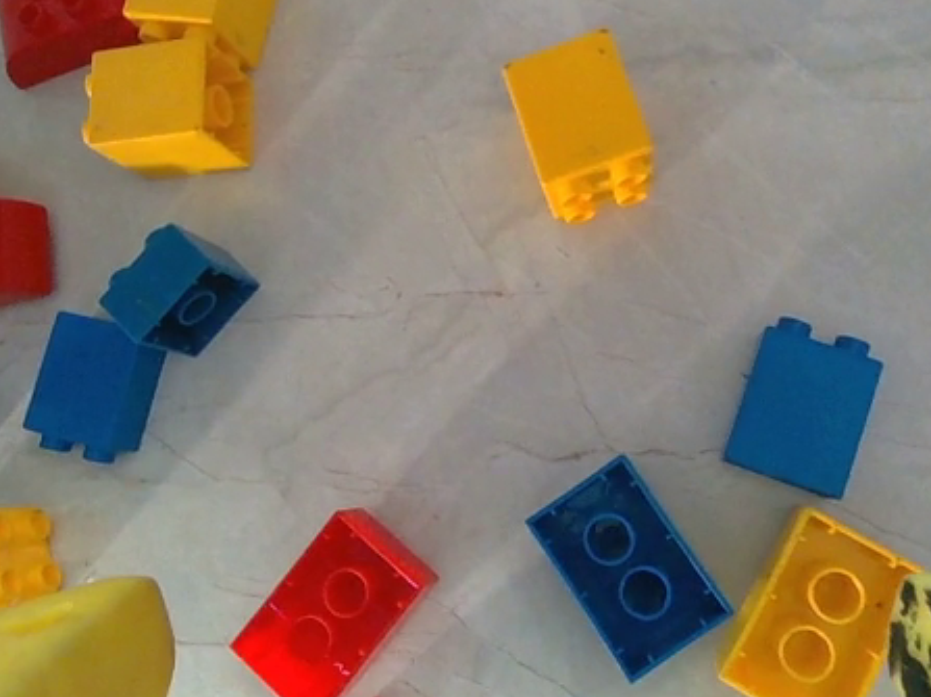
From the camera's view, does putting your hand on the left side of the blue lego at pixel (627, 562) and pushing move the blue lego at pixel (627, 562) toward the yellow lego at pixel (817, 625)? yes
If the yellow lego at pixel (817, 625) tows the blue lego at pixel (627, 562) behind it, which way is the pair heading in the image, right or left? right
